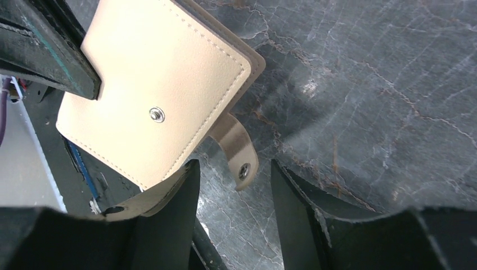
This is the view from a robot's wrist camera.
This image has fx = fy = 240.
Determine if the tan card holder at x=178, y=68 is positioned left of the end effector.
yes
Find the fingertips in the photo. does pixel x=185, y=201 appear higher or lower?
Pixel x=185, y=201 is lower in the photo.
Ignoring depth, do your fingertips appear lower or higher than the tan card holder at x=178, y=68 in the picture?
The fingertips are lower in the picture.
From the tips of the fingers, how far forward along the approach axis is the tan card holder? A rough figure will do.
Still 16 mm.
